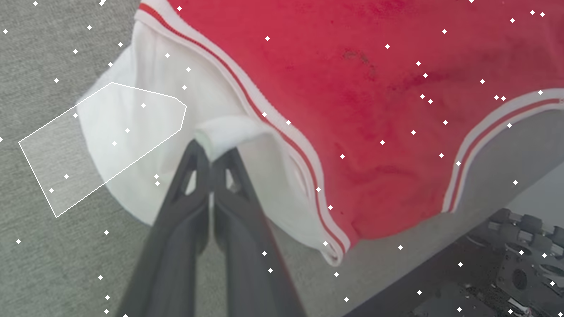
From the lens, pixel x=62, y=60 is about 14.4 cm away.
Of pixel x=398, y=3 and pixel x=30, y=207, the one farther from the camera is pixel x=398, y=3.
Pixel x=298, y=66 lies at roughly 18.3 cm from the camera.
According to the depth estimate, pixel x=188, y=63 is 16.2 cm from the camera.
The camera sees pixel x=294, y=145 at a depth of 17.7 cm.
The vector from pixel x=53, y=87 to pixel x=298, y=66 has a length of 12.1 cm.
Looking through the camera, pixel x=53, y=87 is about 14.1 cm away.
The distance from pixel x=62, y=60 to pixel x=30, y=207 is 6.8 cm.
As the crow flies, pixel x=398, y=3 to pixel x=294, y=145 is 11.0 cm.
